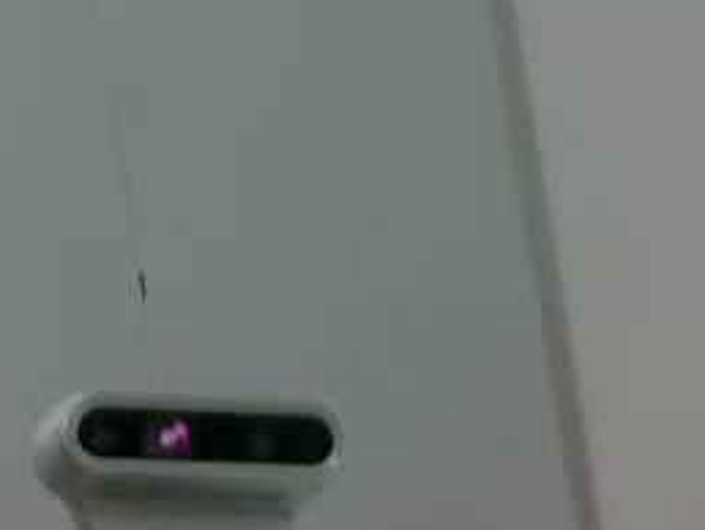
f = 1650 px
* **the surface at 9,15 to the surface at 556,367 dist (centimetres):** 57
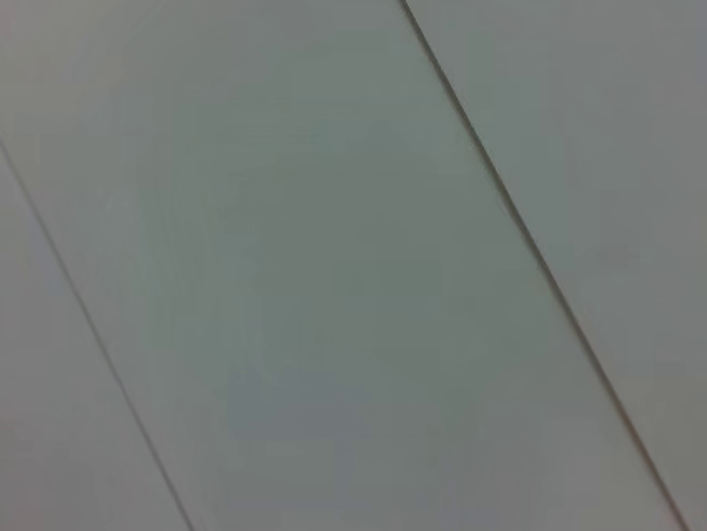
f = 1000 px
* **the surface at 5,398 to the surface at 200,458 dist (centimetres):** 23
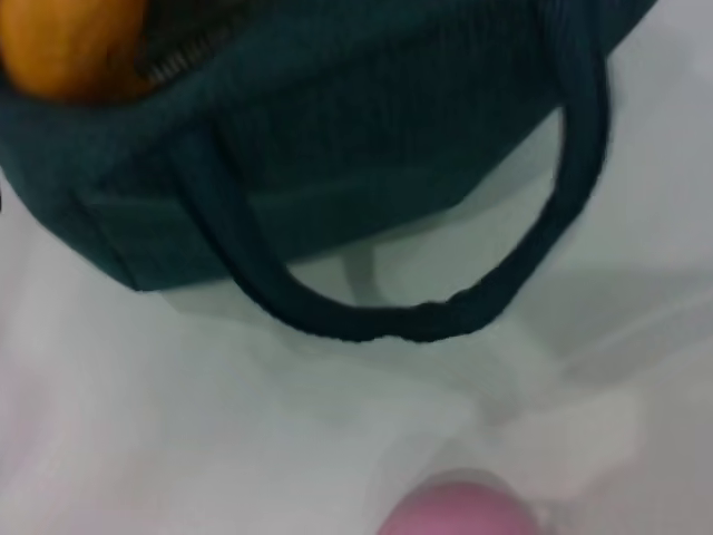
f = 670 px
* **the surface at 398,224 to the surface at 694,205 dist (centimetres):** 16
